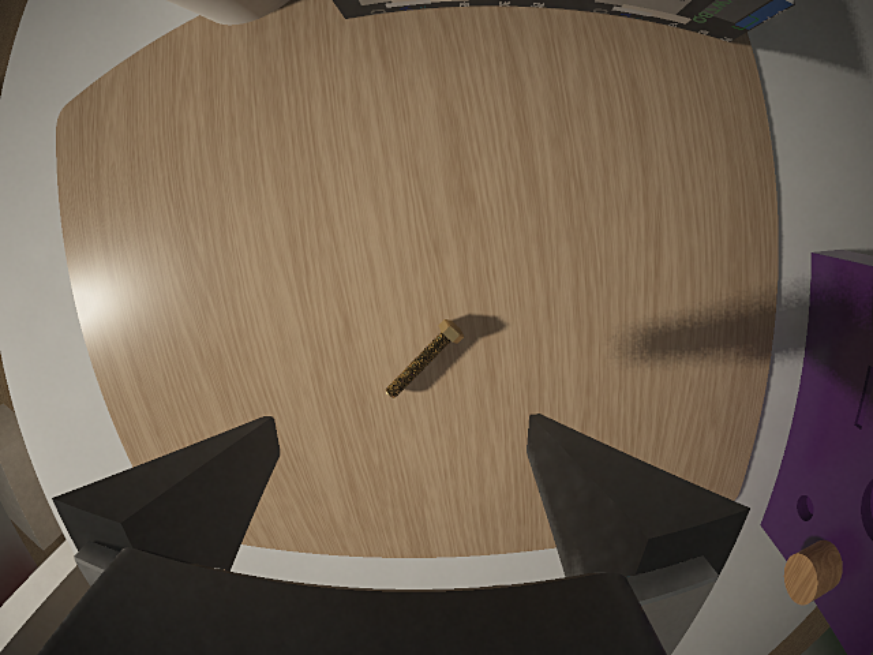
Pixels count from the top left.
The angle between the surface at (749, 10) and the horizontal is 90 degrees.
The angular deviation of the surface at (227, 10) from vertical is 5 degrees.
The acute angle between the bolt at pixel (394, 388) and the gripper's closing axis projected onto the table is 47 degrees.
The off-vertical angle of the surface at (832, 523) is 0 degrees.
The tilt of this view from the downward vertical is 17 degrees.
